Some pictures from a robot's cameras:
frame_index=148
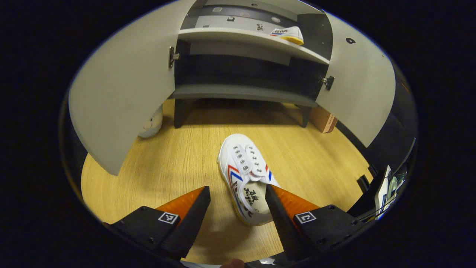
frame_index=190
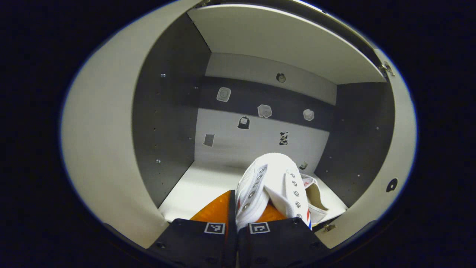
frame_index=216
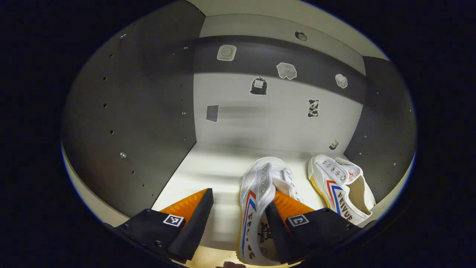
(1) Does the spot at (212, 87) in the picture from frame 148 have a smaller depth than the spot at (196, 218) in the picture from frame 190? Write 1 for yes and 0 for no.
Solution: 0
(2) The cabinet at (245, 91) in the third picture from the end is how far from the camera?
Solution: Approx. 27.1 cm
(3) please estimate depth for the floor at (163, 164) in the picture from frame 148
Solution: Approx. 20.4 cm
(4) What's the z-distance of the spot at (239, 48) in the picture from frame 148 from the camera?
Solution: Approx. 34.8 cm
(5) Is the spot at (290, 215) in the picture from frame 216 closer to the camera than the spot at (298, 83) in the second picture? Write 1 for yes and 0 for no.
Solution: 1
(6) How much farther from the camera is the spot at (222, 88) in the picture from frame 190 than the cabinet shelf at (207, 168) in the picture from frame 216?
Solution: 4.5 cm
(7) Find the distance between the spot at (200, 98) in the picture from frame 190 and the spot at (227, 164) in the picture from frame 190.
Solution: Approx. 24.5 cm
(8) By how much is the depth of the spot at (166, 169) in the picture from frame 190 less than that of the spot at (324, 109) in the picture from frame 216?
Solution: 6.3 cm
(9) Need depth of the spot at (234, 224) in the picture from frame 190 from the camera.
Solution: Approx. 6.6 cm
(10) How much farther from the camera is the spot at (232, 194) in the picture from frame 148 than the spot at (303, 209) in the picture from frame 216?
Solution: 7.6 cm
